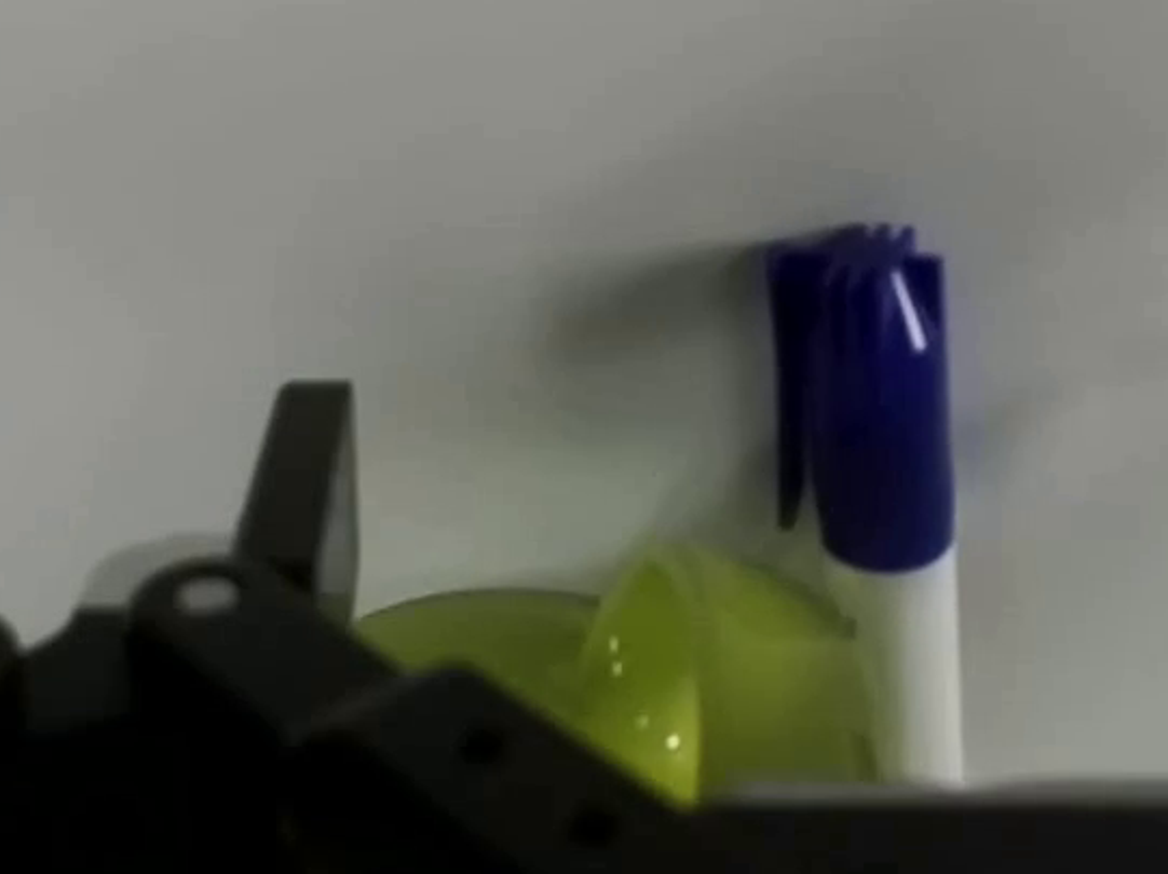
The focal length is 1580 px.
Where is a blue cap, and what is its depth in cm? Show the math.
Position in the image: (862, 389)
Endpoints: (853, 225), (869, 570)
Apparent size = √((869 − 853)² + (570 − 225)²) = 345 px
Real size ≈ 4.1 cm
Depth = focal length × real size / apparent size = 1580 × 4.1 / 345 = 18.8 cm
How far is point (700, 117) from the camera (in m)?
0.18
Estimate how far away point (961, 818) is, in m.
0.10
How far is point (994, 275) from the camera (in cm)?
18.4
